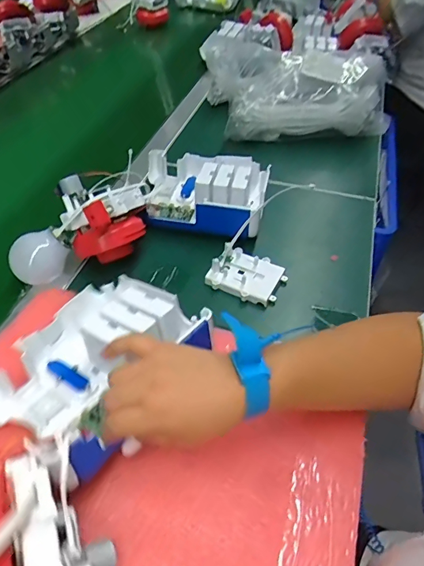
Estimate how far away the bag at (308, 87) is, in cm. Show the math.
Endpoints: (210, 88), (383, 88)
Physical size ≈ 31.6 cm
Apparent size = 383 − 210 = 173 px
Focal length ≈ 430 px
Depth = focal length × physical size ÷ apparent size = 430 × 31.6 ÷ 173 = 78.5 cm
